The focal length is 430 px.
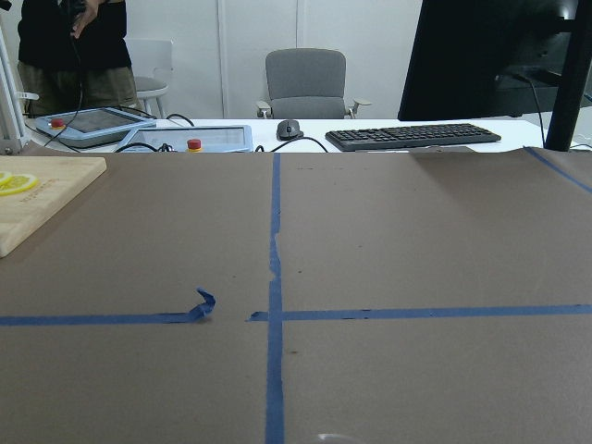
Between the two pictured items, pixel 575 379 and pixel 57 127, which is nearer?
pixel 575 379

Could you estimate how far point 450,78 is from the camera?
0.708 metres

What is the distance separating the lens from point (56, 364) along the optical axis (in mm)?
263

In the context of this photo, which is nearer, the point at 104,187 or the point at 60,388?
the point at 60,388

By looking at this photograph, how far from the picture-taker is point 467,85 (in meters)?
0.726

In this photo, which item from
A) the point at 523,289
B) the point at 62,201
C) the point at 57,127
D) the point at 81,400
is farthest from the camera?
the point at 57,127

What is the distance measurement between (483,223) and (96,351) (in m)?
0.382

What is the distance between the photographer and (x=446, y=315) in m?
0.314

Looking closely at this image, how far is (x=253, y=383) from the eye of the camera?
25.3cm

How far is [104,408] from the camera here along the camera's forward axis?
23.5cm

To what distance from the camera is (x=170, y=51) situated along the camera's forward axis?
2.208m

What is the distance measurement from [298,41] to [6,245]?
2.256 metres

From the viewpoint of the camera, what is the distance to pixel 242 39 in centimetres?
234.2

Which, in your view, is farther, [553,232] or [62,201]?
[62,201]

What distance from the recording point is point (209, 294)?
1.020 ft

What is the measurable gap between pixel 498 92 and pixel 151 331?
28.24 inches

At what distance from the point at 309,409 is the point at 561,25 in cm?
78.5

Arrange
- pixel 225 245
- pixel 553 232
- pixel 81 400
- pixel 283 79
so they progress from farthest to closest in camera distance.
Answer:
1. pixel 283 79
2. pixel 553 232
3. pixel 225 245
4. pixel 81 400

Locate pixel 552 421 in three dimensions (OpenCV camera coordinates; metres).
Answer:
(0.139, 0.110, 0.232)

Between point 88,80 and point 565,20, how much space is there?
145.1cm

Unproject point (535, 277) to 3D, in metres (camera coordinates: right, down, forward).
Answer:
(0.201, 0.048, 0.362)

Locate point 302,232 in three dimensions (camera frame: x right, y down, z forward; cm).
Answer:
(0.5, 1.2, 43.0)

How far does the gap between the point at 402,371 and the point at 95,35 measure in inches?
63.76
